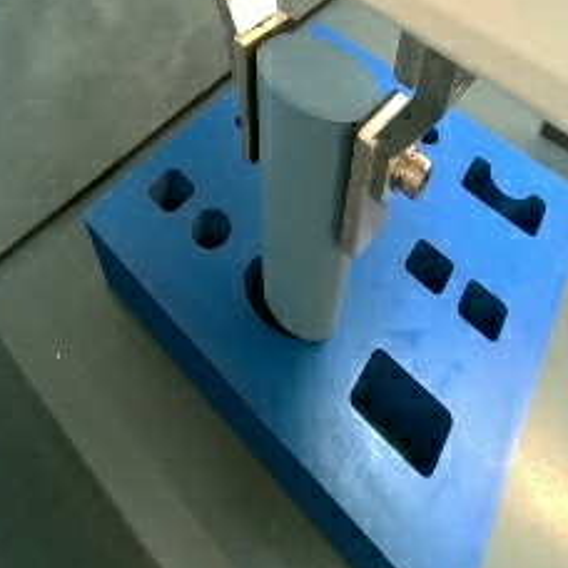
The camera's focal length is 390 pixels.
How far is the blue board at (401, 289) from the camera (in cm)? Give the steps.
True span ~ 24.5 cm
Edges: (238, 430), (542, 168)
Span in the image = sqrt((542 - 238)**2 + (430 - 168)**2) = 401 px
Distance = focal length * true span / span in the image = 390 * 24.5 / 401 = 23.8 cm
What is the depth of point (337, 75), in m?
0.122
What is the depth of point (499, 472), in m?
0.173
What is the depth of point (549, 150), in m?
0.366
